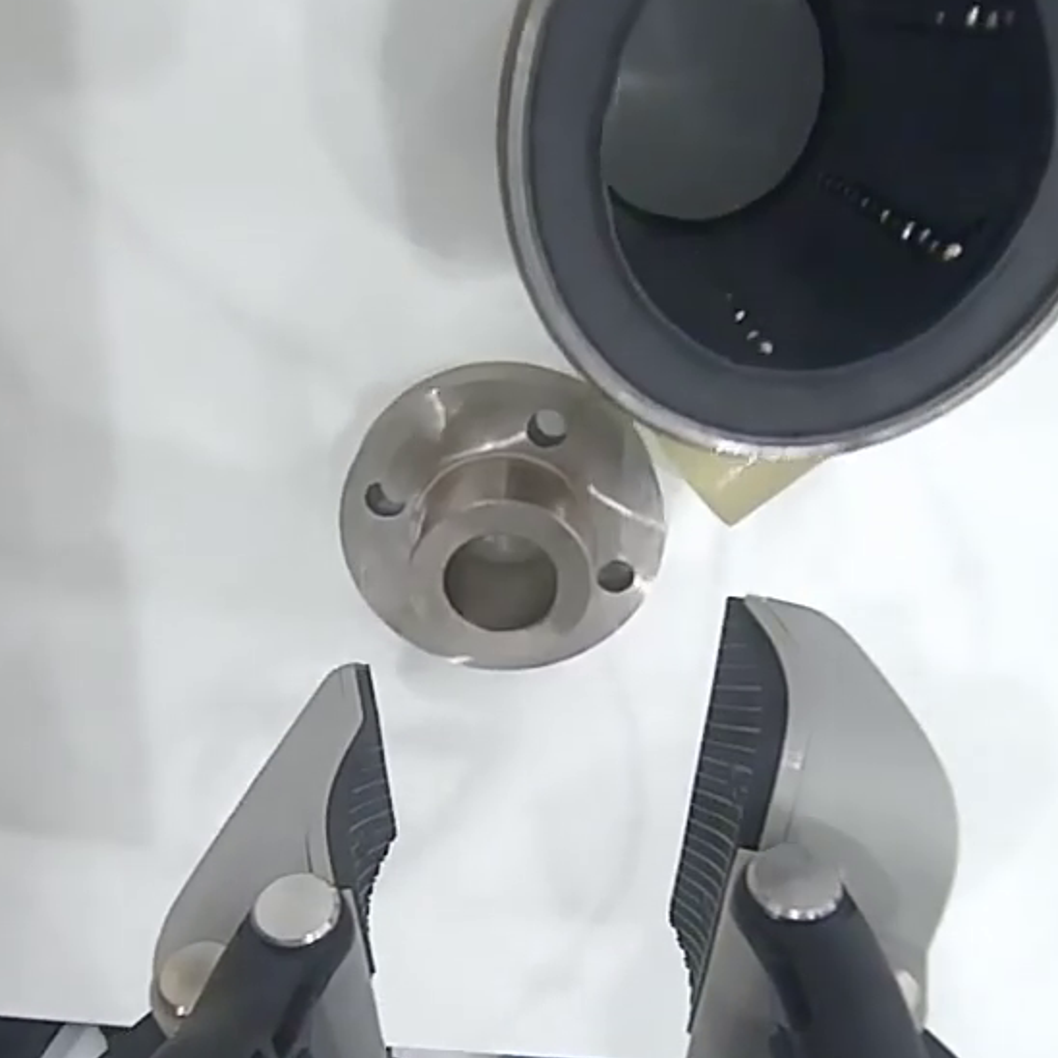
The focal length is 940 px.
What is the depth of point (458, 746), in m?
0.201
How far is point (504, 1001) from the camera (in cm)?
25.3
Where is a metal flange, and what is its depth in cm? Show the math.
Location: (506, 512)
Opposite edges: (340, 517), (663, 517)
Size in pixels = 663 - 340 = 323 px
Real size ≈ 5.5 cm
Depth = focal length * real size / size in pixels = 940 * 5.5 / 323 = 16.0 cm
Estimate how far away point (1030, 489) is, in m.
0.167
